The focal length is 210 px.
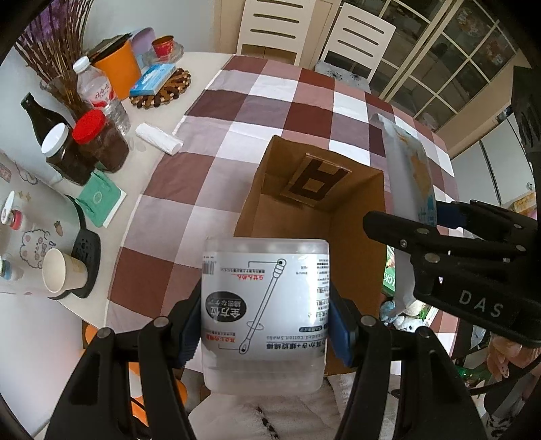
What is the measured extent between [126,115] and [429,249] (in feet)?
1.749

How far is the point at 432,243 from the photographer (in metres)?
0.074

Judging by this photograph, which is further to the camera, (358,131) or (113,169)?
(358,131)

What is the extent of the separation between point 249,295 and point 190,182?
0.320 metres

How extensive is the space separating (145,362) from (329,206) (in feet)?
1.096

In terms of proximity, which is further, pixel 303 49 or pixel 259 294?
pixel 303 49

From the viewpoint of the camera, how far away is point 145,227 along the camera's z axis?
1.062 ft

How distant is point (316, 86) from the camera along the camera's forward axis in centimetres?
47.7

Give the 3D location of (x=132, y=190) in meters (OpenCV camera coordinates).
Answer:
(-0.254, -0.069, 0.337)

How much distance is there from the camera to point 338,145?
0.425m

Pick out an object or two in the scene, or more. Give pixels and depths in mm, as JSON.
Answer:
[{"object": "open cardboard box", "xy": [355, 244], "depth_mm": 258}, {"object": "round table", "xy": [203, 68], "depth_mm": 448}, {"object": "checked cloth", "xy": [271, 112], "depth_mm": 424}, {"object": "cotton-swab tub", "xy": [265, 305], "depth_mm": 84}]

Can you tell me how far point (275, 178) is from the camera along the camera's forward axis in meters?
0.301

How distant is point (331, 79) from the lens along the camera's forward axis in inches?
19.65

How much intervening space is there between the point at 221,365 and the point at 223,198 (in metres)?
0.304

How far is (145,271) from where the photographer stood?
0.305 metres

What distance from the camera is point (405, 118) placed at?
1.692ft

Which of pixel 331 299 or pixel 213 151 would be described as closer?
pixel 331 299

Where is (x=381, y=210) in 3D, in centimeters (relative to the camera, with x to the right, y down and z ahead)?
(13.2, -1.8, 21.2)
